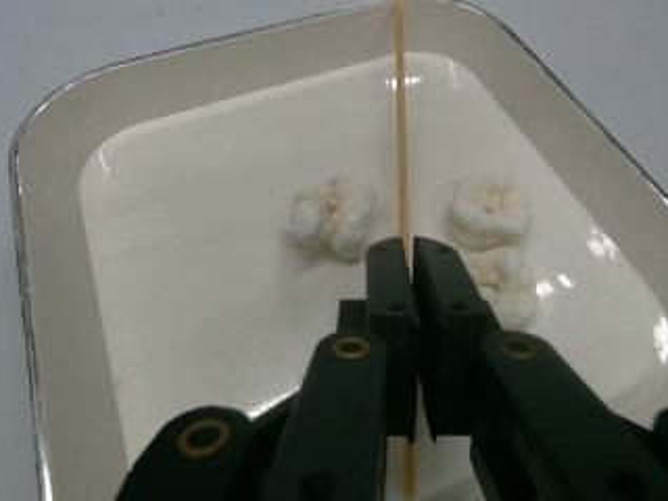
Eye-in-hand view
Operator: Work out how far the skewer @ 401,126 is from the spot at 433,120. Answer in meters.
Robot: 0.013
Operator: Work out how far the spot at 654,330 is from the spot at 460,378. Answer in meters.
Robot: 0.074
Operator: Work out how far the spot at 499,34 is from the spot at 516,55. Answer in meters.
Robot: 0.010
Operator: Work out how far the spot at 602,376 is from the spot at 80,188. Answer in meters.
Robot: 0.150
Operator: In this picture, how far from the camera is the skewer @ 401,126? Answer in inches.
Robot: 5.7
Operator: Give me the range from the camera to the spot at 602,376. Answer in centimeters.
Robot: 10.6
